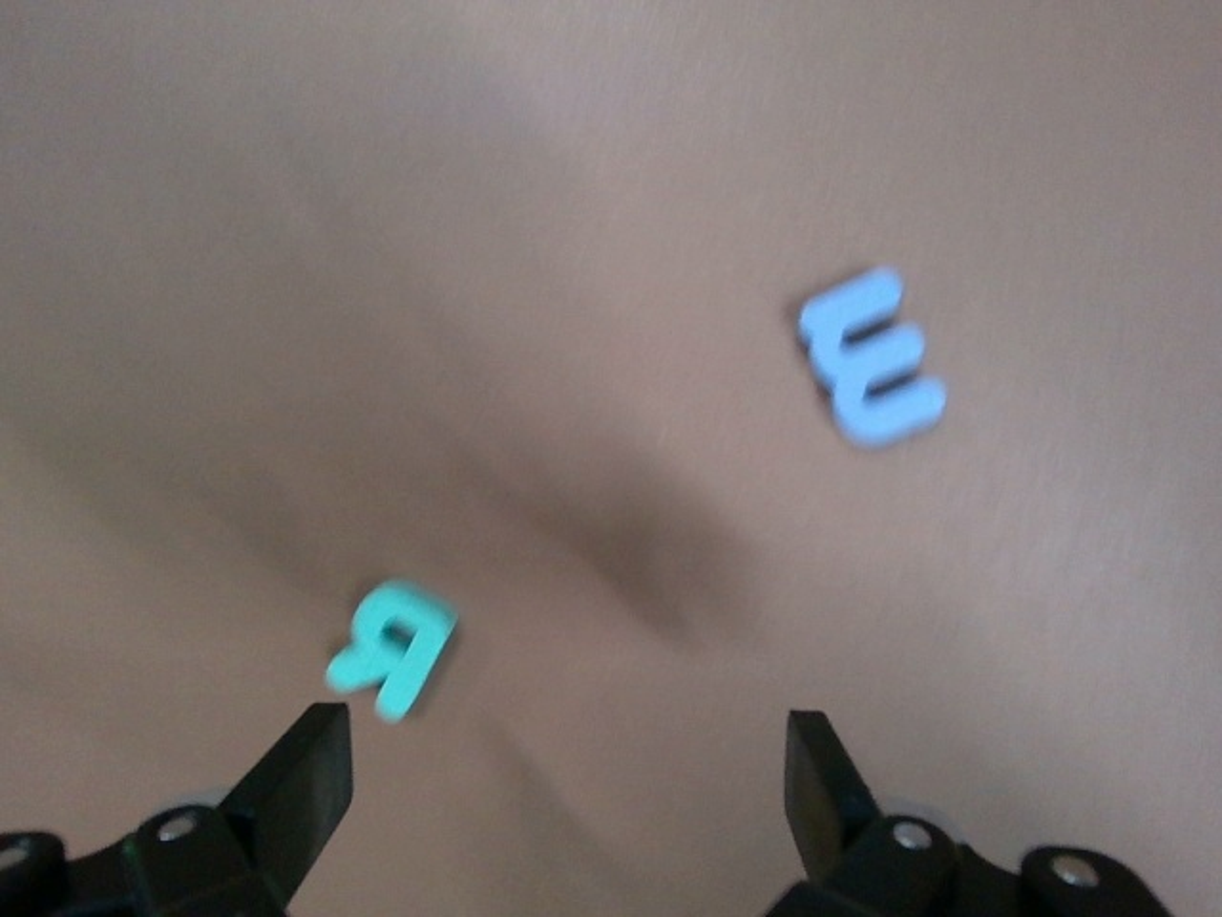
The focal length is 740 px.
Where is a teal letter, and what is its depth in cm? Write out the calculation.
Location: (392, 648)
Endpoints: (370, 686), (421, 590)
Apparent size = sqrt((421 - 370)**2 + (686 - 590)**2) = 109 px
Real size ~ 3.0 cm
Distance from the camera = focal length * real size / apparent size = 740 * 3.0 / 109 = 20.4 cm
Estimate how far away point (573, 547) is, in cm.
19.7
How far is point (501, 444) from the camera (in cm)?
19.4
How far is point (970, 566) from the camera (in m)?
0.185
